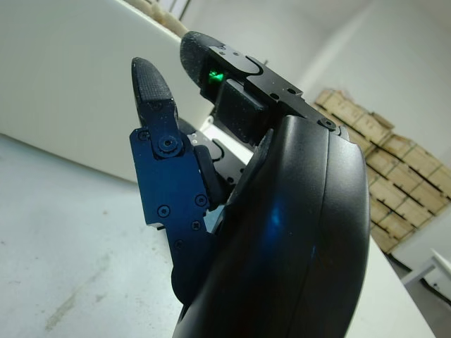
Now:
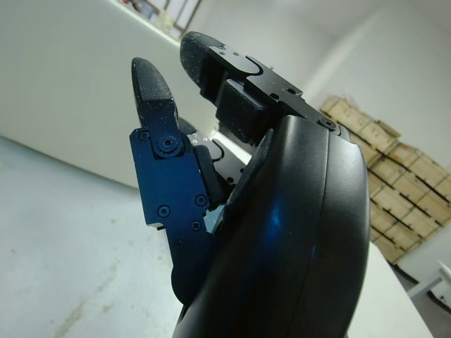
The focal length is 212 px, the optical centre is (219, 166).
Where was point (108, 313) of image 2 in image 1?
[102, 303]
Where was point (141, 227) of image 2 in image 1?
[134, 219]
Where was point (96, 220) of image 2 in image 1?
[87, 212]
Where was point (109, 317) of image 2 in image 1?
[102, 306]
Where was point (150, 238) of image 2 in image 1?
[144, 229]
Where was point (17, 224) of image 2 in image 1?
[6, 217]
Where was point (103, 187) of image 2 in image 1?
[94, 179]
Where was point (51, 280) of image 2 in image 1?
[43, 271]
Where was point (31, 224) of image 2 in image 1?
[21, 217]
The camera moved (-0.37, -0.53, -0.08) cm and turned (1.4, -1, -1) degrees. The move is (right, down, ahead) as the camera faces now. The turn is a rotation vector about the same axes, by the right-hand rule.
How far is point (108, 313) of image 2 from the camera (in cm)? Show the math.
Same point in image 1: (102, 303)
Lens distortion: small
Without the rotation = (102, 303) rotated by (-1.4, 1, 1) degrees = (103, 307)
Shift in y = 307 − 313 = -6 px, too small to triangulate
Depth ≈ 14.4 cm
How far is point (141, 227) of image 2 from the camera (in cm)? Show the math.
Same point in image 1: (134, 219)
Lens distortion: small
Without the rotation = (134, 219) rotated by (-1.4, 1, 1) degrees = (137, 223)
Shift in x = 137 − 141 = -4 px, too small to triangulate
Depth ≈ 21.3 cm
